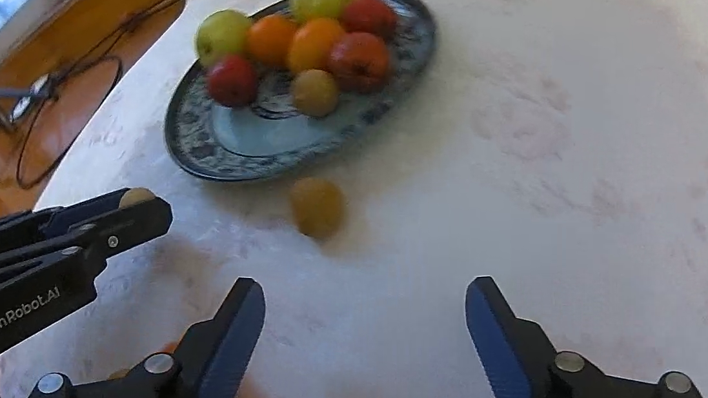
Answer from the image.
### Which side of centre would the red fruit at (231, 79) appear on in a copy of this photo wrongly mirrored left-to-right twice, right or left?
Left

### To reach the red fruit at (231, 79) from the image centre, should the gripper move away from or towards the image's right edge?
Away from

